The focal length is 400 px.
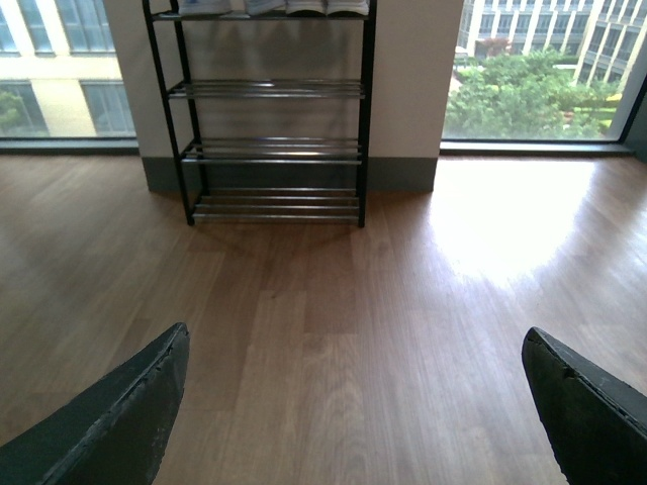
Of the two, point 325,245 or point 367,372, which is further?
point 325,245

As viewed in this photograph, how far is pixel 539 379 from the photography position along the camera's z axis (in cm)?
9.1

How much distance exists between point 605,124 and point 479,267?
1056mm

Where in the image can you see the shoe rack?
(273, 152)

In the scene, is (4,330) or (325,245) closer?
(4,330)

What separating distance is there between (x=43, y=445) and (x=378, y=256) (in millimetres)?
966

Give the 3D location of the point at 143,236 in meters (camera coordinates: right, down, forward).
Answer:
(-0.490, -0.028, 1.088)

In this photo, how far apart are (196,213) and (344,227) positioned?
442 mm

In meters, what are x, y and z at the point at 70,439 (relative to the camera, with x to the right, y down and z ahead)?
(-0.039, 0.030, 0.062)

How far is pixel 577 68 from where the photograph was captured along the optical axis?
1450 millimetres

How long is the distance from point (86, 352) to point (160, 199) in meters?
0.653

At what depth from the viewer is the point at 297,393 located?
2.196 ft

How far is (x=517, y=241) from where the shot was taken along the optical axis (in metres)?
1.070

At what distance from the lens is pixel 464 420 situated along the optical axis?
0.628 meters

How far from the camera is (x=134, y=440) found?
0.246 ft

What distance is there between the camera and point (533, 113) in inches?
60.63

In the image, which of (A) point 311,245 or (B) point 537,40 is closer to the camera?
(A) point 311,245

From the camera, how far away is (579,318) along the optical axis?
0.816m
